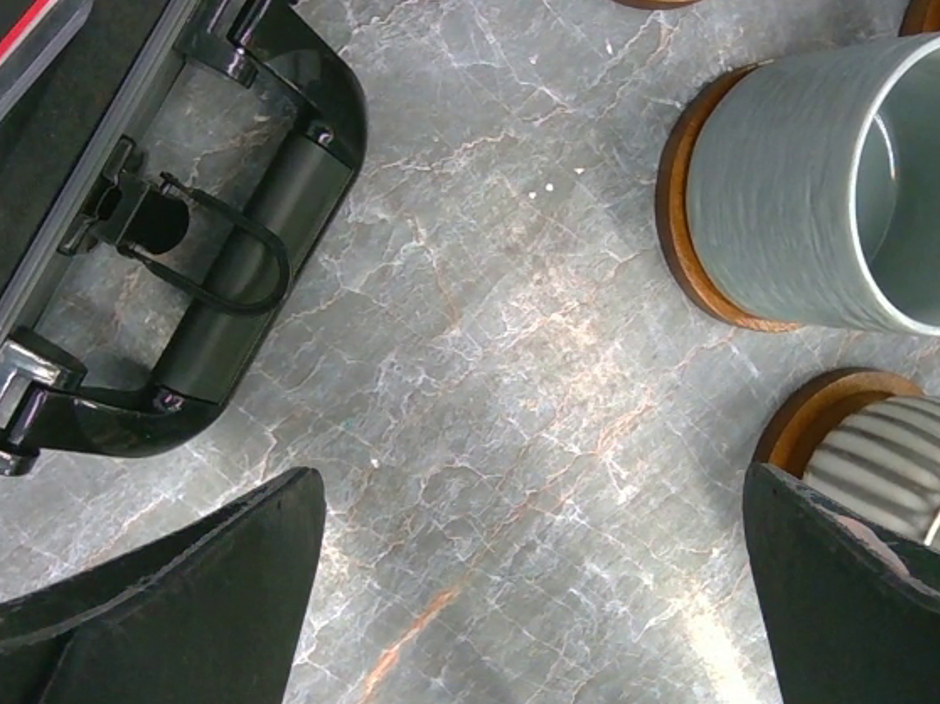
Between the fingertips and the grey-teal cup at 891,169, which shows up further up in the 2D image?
The grey-teal cup at 891,169 is further up in the 2D image.
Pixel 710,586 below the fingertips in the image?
Yes.
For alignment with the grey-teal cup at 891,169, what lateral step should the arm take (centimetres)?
14.9 centimetres to the right, more or less.
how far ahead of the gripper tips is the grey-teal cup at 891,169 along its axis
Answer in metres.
Still 0.179 metres.
